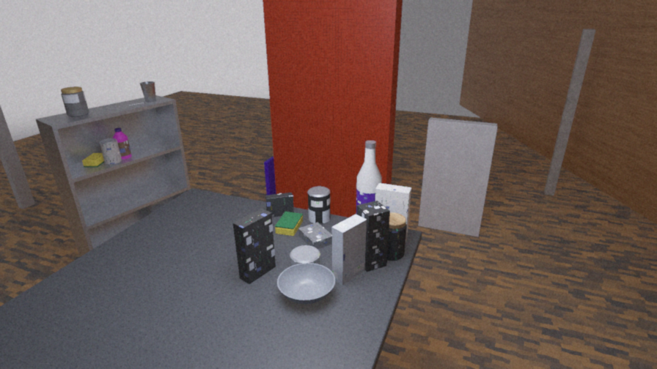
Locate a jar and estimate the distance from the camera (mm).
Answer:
[397,236], 1135 mm

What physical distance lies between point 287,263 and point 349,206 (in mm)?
1527

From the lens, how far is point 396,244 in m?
1.145

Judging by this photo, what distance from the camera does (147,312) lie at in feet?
3.254

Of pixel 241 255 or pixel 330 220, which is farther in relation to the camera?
pixel 330 220

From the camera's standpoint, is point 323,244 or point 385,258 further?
point 323,244

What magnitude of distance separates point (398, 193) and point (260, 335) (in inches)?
21.32

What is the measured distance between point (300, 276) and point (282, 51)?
1687 millimetres

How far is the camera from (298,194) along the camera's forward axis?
2.786 metres

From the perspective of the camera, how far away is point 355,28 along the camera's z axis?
7.221ft

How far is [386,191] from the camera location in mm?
1191

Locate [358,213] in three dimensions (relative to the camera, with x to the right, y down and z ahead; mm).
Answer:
(81, 79, 1109)

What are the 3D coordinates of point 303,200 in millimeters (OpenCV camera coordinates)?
(-168, 113, 2790)

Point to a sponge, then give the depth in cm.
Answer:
(289,223), 131.2 cm

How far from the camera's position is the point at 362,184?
123.3 cm

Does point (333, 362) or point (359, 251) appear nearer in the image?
point (333, 362)

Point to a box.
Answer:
[279, 203]

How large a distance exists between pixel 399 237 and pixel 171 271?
0.646 metres

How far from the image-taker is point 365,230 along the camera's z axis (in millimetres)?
1077

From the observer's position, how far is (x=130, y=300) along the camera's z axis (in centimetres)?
103.3
